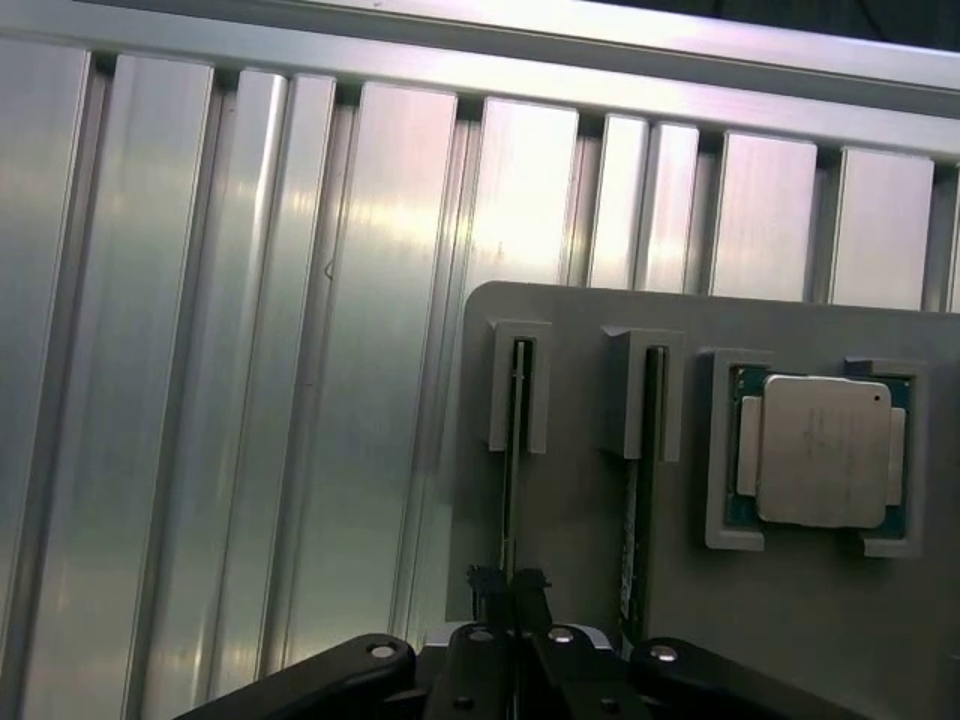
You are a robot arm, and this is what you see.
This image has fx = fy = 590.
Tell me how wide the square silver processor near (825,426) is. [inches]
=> 1.5
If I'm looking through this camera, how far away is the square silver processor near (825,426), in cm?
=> 16.8
